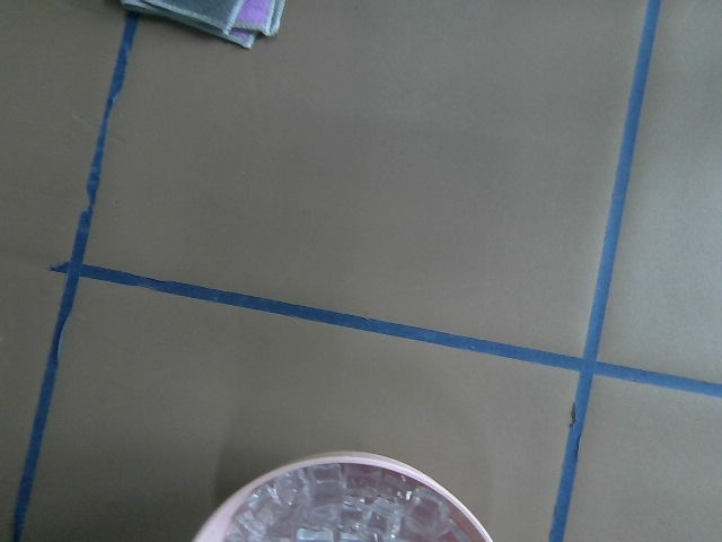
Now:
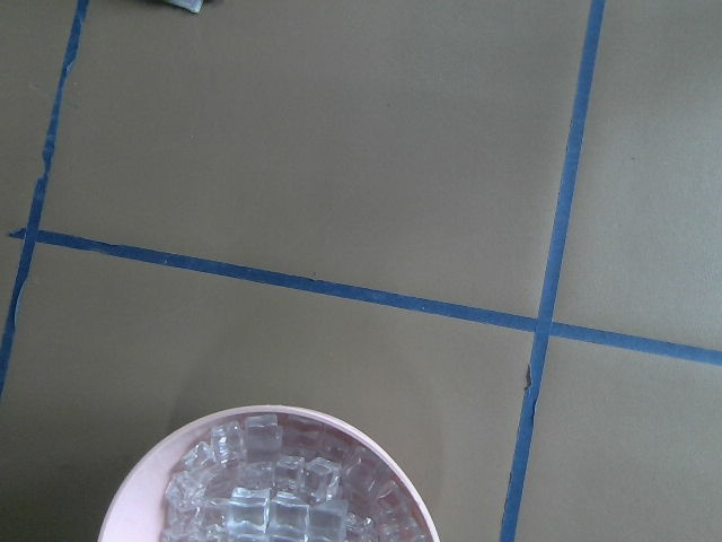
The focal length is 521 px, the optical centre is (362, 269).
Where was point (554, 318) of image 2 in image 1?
[598, 358]
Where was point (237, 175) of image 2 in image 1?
[288, 213]
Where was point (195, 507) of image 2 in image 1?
out of view
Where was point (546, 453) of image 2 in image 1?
[590, 487]
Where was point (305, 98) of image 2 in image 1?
[357, 138]
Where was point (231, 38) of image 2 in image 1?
[283, 75]
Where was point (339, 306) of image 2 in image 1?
[390, 345]
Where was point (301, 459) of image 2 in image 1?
[362, 500]
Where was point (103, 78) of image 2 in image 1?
[150, 111]
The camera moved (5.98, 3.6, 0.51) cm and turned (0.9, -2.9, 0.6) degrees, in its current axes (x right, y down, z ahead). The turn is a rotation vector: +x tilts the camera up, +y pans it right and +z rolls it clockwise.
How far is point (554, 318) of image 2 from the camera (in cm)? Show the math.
In image 1: (598, 358)
Lens distortion: small
Corrected for the turn = (598, 358) rotated by (-0.9, 2.9, -0.6) degrees = (632, 366)
Shift in x = 632 - 554 = 78 px
Pixels from centre = 632 - 362 = 270 px
Depth = (focal length * move right - pixels from centre * move ahead) / shift = (521 * 5.98 - 270 * 0.51) / 78 = (3115.58 - 137.7) / 78 = 2977.88 / 78 = 38.2 cm
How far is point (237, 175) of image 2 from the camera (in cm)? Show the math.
In image 1: (288, 213)
Lens distortion: small
Corrected for the turn = (288, 213) rotated by (-0.9, 2.9, -0.6) degrees = (314, 222)
Shift in x = 314 - 237 = 77 px
Pixels from centre = 314 - 362 = -48 px
Depth = (focal length * move right - pixels from centre * move ahead) / shift = (521 * 5.98 - (-48) * 0.51) / 77 = (3115.58 - (-24.48)) / 77 = 3140.06 / 77 = 40.8 cm
